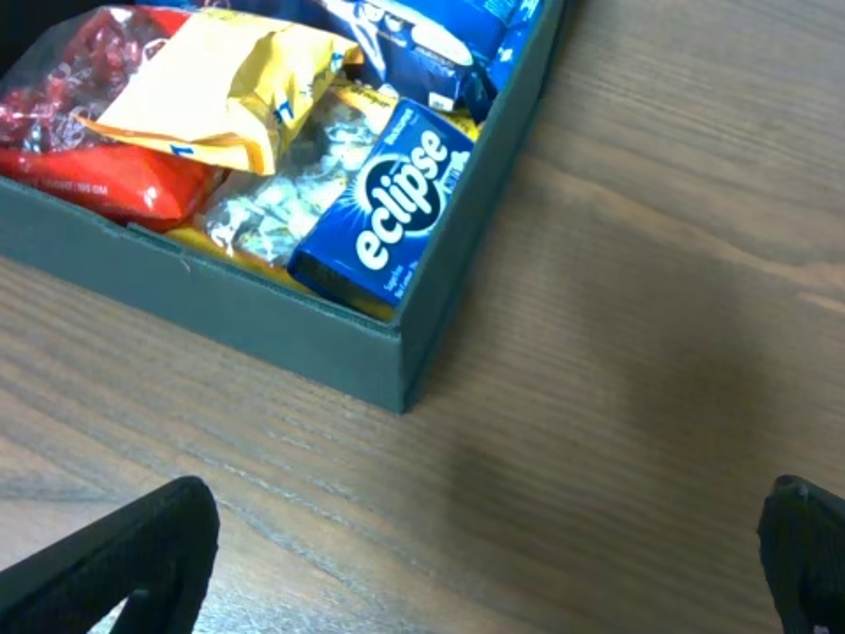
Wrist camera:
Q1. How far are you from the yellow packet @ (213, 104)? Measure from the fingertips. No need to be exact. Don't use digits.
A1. fifteen centimetres

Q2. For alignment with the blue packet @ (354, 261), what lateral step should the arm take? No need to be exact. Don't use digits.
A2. four centimetres left

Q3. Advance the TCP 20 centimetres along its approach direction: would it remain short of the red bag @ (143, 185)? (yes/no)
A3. no

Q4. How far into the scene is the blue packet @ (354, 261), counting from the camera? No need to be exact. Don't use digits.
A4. seventeen centimetres

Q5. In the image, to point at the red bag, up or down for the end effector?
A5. up

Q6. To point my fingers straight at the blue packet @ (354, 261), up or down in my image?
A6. up

